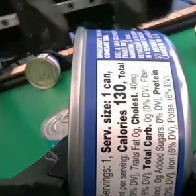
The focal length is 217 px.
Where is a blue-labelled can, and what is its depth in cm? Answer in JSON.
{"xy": [129, 113], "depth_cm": 5.6}
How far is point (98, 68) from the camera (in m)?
0.061
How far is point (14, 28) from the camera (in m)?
0.200
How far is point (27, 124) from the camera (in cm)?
45.6
